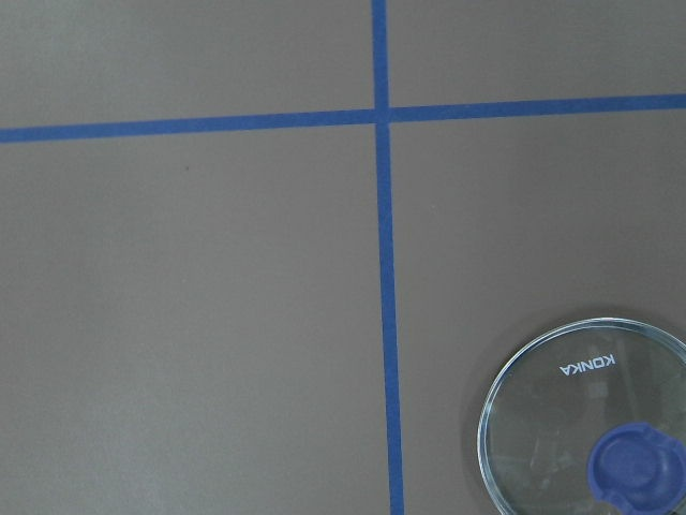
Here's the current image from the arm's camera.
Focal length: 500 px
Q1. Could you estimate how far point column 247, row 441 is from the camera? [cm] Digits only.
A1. 36.7

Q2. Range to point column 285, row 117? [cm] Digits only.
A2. 35.0

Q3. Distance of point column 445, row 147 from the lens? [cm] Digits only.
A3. 34.7

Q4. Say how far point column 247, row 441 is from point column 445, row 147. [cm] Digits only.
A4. 25.6

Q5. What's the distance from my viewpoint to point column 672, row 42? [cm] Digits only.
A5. 33.7

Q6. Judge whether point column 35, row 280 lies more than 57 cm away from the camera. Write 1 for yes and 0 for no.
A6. 0

